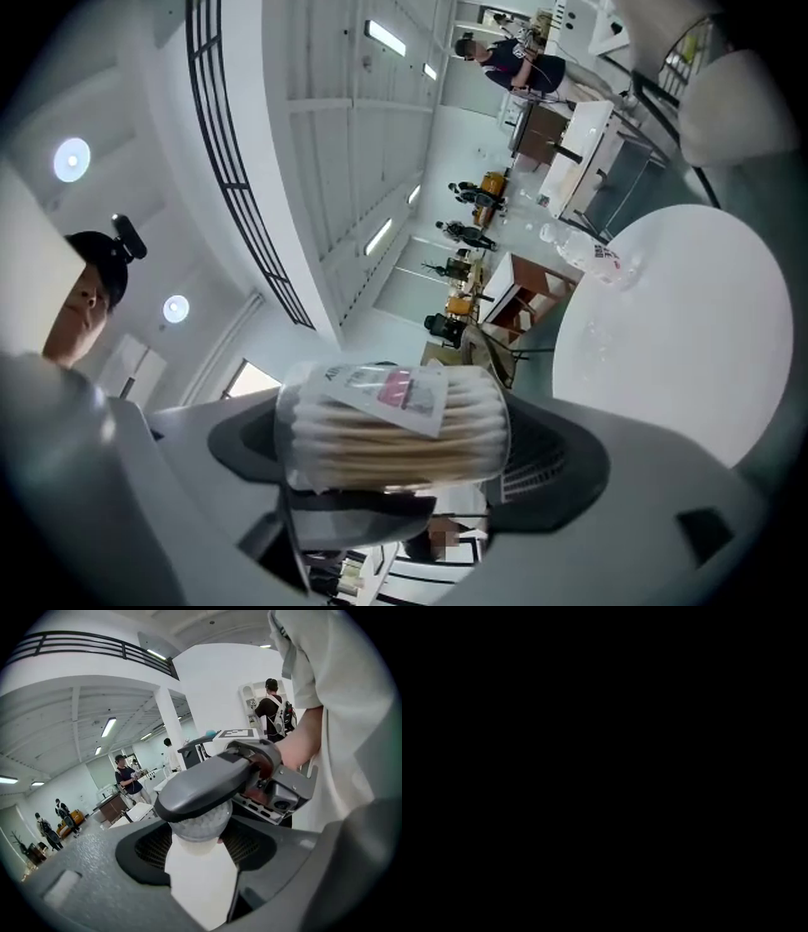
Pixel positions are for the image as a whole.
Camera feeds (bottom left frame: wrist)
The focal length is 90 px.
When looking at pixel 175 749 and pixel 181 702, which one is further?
pixel 181 702

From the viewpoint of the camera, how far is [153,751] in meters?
6.260

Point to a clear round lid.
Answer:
(201, 823)

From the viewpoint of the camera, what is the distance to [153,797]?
3.162 m

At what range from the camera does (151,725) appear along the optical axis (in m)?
4.672

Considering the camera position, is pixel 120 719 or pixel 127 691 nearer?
pixel 127 691

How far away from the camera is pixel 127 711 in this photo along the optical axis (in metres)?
2.252

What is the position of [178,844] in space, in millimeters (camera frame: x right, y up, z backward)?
(-108, -410, -429)

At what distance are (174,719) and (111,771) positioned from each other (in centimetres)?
567.1

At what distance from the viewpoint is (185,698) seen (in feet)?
8.450

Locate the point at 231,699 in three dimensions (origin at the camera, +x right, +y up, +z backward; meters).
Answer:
(0.793, 1.692, -1.926)

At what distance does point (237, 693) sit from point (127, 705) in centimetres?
291.5

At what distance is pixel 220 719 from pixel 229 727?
0.306 metres

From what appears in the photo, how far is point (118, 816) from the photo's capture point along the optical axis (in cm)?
233.2

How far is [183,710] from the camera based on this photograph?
4422 mm

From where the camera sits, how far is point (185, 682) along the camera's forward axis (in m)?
2.172

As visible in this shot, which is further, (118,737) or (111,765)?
(111,765)

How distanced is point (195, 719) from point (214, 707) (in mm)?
655
